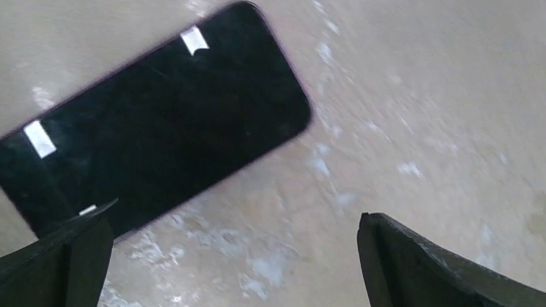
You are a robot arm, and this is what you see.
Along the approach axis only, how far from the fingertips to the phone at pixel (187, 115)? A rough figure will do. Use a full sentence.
The gripper's remaining advance to be level with the phone at pixel (187, 115) is 7 centimeters.
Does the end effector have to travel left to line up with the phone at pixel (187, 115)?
yes
